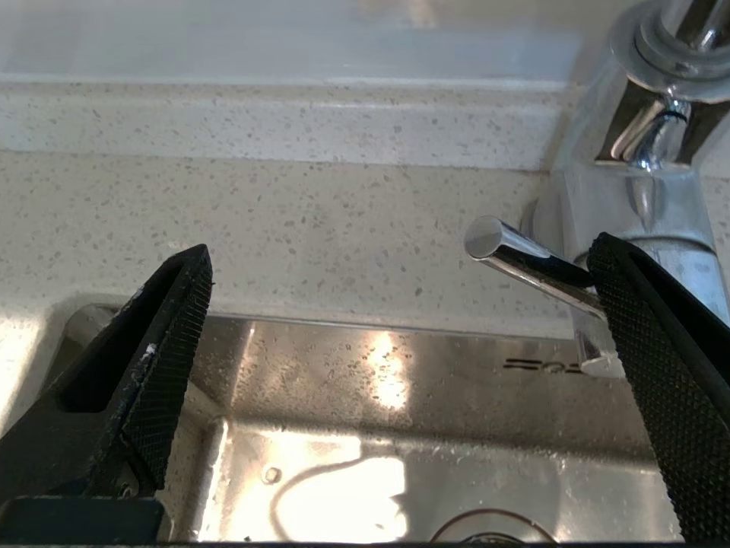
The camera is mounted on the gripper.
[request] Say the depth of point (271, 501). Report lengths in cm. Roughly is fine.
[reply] 39 centimetres
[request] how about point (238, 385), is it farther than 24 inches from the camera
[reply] nope
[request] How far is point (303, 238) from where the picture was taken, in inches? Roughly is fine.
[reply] 10 inches
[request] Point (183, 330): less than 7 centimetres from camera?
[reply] nope
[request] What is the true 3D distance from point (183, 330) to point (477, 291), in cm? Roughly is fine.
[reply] 16 centimetres
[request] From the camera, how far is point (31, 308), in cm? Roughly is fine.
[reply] 24 centimetres
